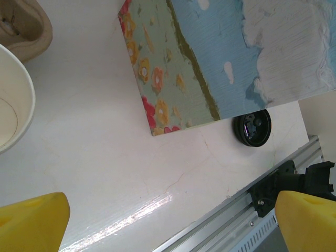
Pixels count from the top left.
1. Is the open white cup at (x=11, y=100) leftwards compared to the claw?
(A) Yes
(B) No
A
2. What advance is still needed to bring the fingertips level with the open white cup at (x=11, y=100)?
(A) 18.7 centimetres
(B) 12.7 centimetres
B
